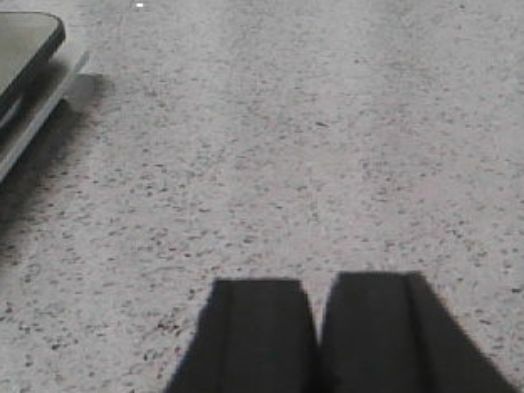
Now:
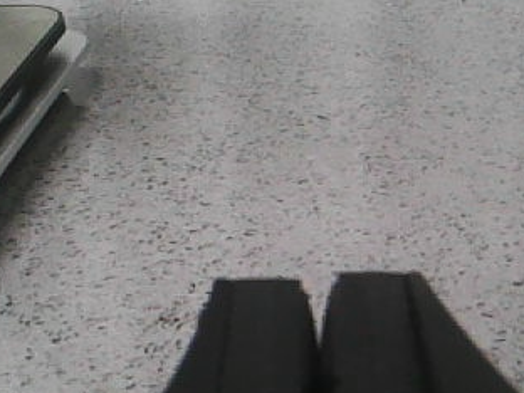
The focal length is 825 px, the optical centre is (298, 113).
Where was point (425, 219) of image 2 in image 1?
[424, 225]
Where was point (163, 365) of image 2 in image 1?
[162, 371]
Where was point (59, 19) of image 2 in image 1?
[59, 26]
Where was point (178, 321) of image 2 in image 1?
[177, 328]
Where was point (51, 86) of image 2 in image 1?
[50, 93]
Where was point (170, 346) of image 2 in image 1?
[169, 353]
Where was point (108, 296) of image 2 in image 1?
[107, 303]
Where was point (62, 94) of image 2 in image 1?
[62, 101]
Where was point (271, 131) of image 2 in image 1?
[270, 138]
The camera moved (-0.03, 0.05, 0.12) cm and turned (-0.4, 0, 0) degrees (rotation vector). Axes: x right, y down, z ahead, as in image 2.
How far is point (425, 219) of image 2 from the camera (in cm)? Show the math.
In image 1: (424, 225)
Lens distortion: small
With the camera's turn undone = (424, 225) rotated by (0.4, 0, 0) degrees = (424, 219)
Disparity in x = 424 - 425 = -1 px, too small to triangulate
Depth by eye: about 28.4 cm
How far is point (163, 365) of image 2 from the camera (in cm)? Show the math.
In image 1: (162, 371)
Lens distortion: small
With the camera's turn undone = (162, 371) rotated by (0.4, 0, 0) degrees = (162, 365)
Disparity in x = 162 - 163 = -1 px, too small to triangulate
Depth by eye: about 22.6 cm
